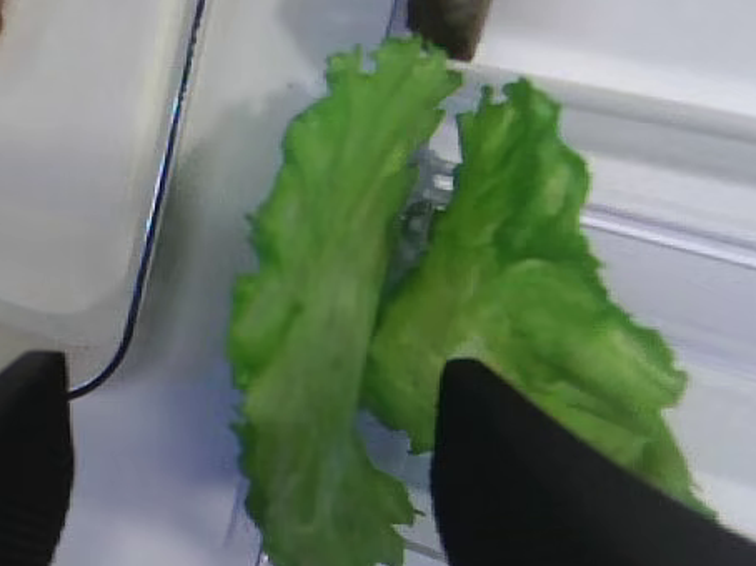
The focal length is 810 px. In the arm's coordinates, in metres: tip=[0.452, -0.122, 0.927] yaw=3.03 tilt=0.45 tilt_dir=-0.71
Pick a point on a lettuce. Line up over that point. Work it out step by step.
Lettuce: pixel (427, 307)
Where the gripper would land: (276, 385)
Error right in the picture: about 0.014 m
Error up in the picture: about 0.002 m
Picture right, in the arm's axes = (cos(yaw), sin(yaw)) = (cos(3.03), sin(3.03)) = (-0.994, 0.111)
Picture up, in the arm's axes = (-sin(yaw), cos(yaw)) = (-0.111, -0.994)
Move = error right * picture right + error up * picture up = 0.014 * (-0.994, 0.111) + 0.002 * (-0.111, -0.994) = (-0.014, 0.000) m
New position = tip + move = (0.452, -0.122) + (-0.014, 0.000) = (0.438, -0.122) m
Length of the move = sqrt((-0.014)^2 + 0.000^2) = 0.014 m
Lined up before the move (within 0.02 m)? 0.014 < 0.02, so yes
